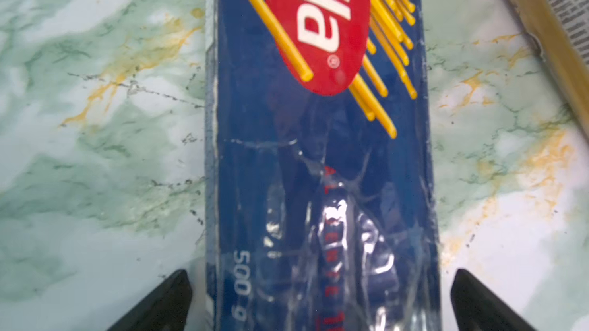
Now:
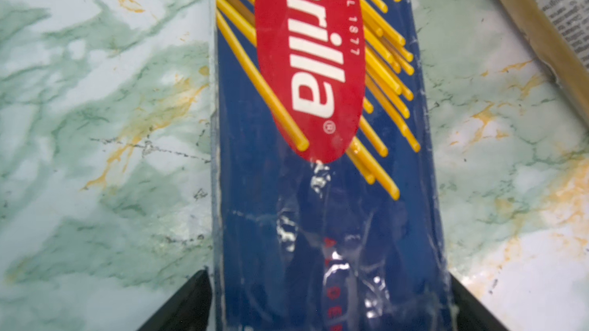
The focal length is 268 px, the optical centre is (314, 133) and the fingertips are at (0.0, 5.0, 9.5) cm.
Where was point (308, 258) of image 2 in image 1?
[308, 185]
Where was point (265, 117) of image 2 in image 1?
[268, 46]
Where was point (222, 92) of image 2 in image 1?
[222, 21]
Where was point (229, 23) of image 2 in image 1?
out of view
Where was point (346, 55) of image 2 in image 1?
out of view
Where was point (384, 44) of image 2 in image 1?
out of view
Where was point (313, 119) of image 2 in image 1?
[318, 52]
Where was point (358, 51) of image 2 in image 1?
out of view
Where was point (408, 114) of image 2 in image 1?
[408, 62]
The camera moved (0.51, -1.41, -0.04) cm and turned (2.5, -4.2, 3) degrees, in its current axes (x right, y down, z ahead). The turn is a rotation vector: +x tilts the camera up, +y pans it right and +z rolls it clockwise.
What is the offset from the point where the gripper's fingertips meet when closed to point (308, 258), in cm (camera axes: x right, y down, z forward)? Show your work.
In image 1: (308, 185)
Lens distortion: small
Without the rotation = (308, 185) rotated by (-2.5, 4.2, -3) degrees = (331, 197)
Shift in y = 197 - 258 = -61 px
Pixels from centre = 197 - 133 = 64 px
Depth = (focal length * move down - pixels from centre * move ahead) / shift = (268 * (-1.41) - 64 * (-0.04)) / (-61) = (-377.88 - (-2.56)) / (-61) = -375.32 / (-61) = 6.2 cm
Right of the camera ≈ -0.1 cm
Down from the camera ≈ 2.7 cm
From the fingertips = (right, down, depth) - fingertips = (-0.1, 2.7, 6.2) - (0.0, 5.0, 9.5) = (-0.1, -2.3, -3.3) cm
If I closed now, would that point be between the fingertips? no
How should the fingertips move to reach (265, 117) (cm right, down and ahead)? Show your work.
In image 1: (268, 46)
Lens distortion: small
Without the rotation = (268, 46) rotated by (-2.5, 4.2, -3) degrees = (284, 62)
Shift in y = 62 - 117 = -55 px
Pixels from centre = 62 - 133 = -71 px
Depth = (focal length * move down - pixels from centre * move ahead) / shift = (268 * (-1.41) - (-71) * (-0.04)) / (-55) = (-377.88 - 2.84) / (-55) = -380.72 / (-55) = 6.9 cm
Right of the camera = (x - centre x) * depth / focal length = (265 - 314) * 6.9 / 268 = -1.3 cm
Down from the camera = (y - centre y) * depth / focal length = (117 - 133) * 6.9 / 268 = -0.4 cm
From the fingertips = (right, down, depth) - fingertips = (-1.3, -0.4, 6.9) - (0.0, 5.0, 9.5) = (-1.3, -5.4, -2.6) cm
If I closed now, would that point be between the fingertips? no
